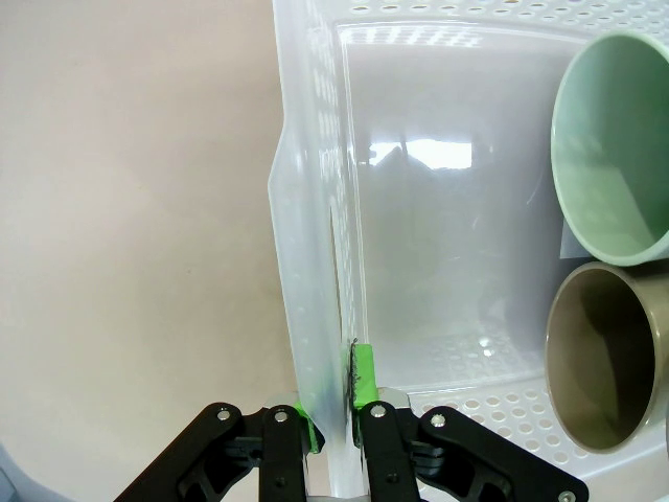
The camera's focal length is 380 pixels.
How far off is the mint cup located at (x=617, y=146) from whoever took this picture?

14.0 cm.

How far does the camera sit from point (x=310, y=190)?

9.0 cm.

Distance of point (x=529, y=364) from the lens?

19.7 cm.

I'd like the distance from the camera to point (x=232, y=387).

22.1 cm.

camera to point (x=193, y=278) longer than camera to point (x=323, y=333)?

Yes.

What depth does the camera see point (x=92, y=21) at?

15.5 cm.

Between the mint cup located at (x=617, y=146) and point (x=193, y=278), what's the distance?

23.0 cm.

